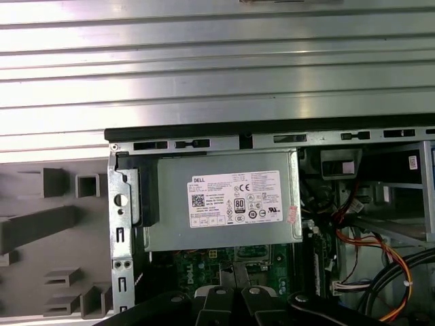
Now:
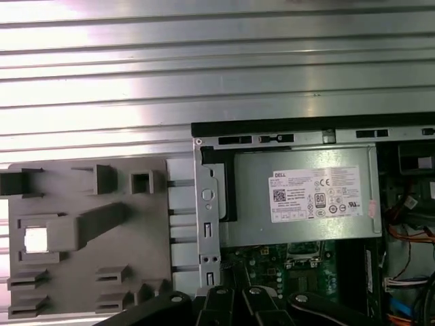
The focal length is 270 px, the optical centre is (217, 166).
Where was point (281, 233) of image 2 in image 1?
[199, 238]
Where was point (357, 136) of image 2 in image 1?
[275, 141]
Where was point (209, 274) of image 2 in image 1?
[121, 279]
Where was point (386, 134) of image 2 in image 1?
[304, 139]
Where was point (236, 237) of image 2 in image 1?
[155, 242]
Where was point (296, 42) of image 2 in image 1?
[250, 44]
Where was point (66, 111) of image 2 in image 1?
[19, 114]
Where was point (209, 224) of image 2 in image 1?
[121, 229]
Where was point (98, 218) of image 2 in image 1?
[36, 222]
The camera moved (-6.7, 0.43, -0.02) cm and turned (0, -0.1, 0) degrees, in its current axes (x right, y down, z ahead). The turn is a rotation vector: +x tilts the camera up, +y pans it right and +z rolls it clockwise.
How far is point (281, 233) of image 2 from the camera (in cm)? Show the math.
Same point in image 1: (199, 238)
Lens distortion: small
Corrected for the turn = (199, 238) rotated by (0, 0.1, 0) degrees = (199, 238)
Shift in x = 199 - 281 = -82 px
Pixels from centre = 199 - 217 = -18 px
Depth = (focal length × move right - pixels from centre × move ahead) / shift = (270 × (-6.7) - (-18) × (-0.02)) / (-82) = (-1809 - 0.36) / (-82) = -1809.36 / (-82) = 22.1 cm
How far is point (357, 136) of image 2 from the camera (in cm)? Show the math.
Same point in image 1: (275, 141)
Lens distortion: small
Corrected for the turn = (275, 141) rotated by (0, 0.1, 0) degrees = (275, 141)
Shift in x = 275 - 357 = -82 px
Pixels from centre = 275 - 217 = 58 px
Depth = (focal length × move right - pixels from centre × move ahead) / shift = (270 × (-6.7) - 58 × (-0.02)) / (-82) = (-1809 - (-1.16)) / (-82) = -1807.84 / (-82) = 22.0 cm
